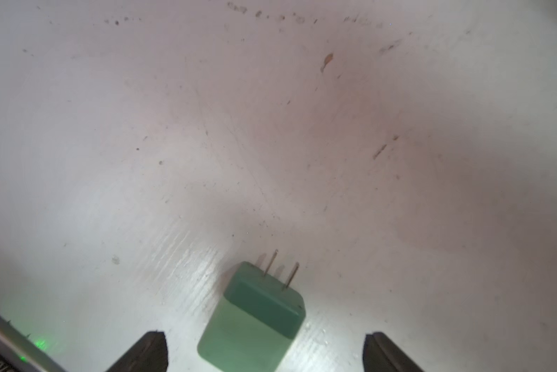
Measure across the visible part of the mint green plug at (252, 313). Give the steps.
Real size: about 4.0 cm
Endpoints: (222, 296), (295, 338)
Apparent size = sqrt((295 - 222)^2 + (338 - 296)^2) = 84 px
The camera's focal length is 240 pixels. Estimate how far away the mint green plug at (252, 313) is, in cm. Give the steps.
Distance from the camera = focal length * real size / apparent size = 240 * 4.0 / 84 = 11.4 cm
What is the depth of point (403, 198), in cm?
13.5
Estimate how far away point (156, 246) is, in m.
0.14
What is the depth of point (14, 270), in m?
0.15
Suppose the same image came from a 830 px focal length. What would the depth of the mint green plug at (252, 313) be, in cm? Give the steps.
Distance from the camera = focal length * real size / apparent size = 830 * 4.0 / 84 = 39.5 cm
